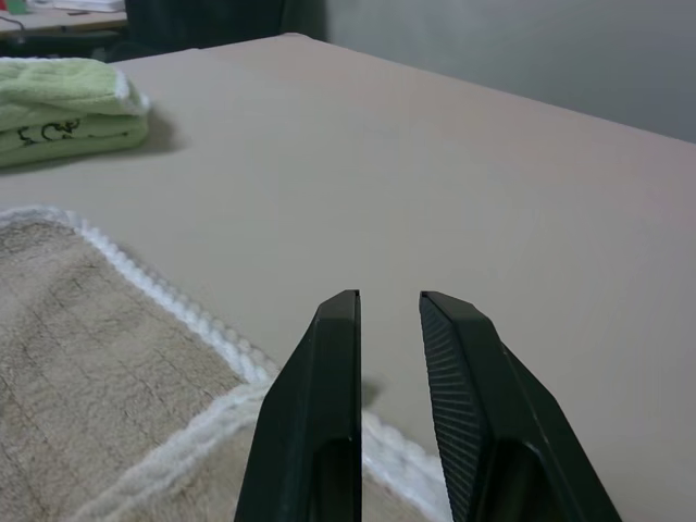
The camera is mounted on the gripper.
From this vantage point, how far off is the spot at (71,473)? It's 14.5cm away.
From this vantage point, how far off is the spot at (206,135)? It's 38.8cm away.
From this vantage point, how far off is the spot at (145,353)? It's 18.4cm away.
